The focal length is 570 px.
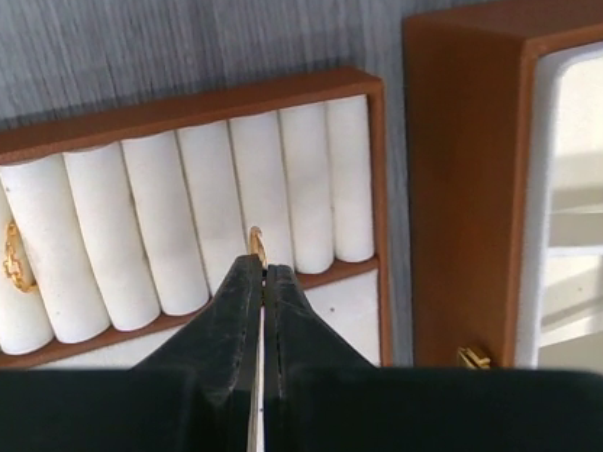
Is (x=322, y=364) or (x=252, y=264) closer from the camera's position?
(x=322, y=364)

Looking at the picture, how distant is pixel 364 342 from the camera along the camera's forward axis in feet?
0.656

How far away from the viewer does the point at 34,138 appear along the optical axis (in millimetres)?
142

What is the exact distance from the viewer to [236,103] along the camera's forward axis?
0.151 m

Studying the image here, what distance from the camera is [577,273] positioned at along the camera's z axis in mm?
250

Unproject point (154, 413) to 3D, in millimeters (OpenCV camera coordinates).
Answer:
(-9, 11, 33)

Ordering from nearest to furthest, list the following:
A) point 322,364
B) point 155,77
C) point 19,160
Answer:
1. point 322,364
2. point 19,160
3. point 155,77

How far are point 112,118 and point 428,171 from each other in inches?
3.96

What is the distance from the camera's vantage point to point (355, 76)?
0.164m

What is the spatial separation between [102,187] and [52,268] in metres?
0.027

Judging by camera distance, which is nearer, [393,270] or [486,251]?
[486,251]

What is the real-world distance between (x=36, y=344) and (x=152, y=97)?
78 mm

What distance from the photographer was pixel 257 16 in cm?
16.3

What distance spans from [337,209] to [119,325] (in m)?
0.074

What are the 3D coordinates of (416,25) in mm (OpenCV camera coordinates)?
(35, -61, 172)

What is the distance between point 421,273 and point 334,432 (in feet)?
0.614

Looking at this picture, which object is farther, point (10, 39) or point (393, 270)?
point (393, 270)

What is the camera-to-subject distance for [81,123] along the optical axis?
148 millimetres

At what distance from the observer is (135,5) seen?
15.0cm

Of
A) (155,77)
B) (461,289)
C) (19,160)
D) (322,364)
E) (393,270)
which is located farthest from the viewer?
(393,270)

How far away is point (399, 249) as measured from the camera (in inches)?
8.49

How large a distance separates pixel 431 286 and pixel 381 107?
0.245ft

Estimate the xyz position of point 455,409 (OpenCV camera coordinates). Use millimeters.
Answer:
(9, 11, 33)
